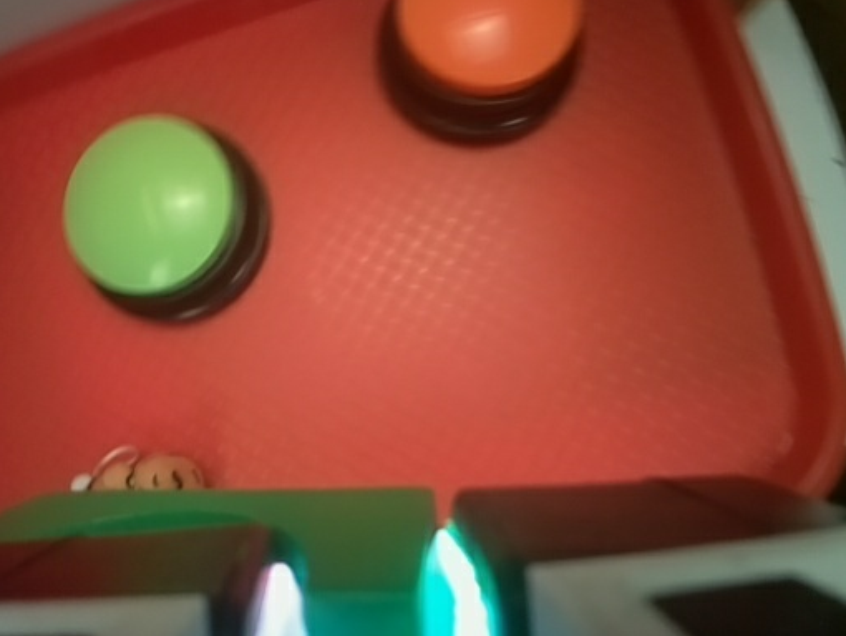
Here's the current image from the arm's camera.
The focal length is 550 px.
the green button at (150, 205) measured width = 7.2 centimetres
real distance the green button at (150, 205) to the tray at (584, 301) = 18.7 centimetres
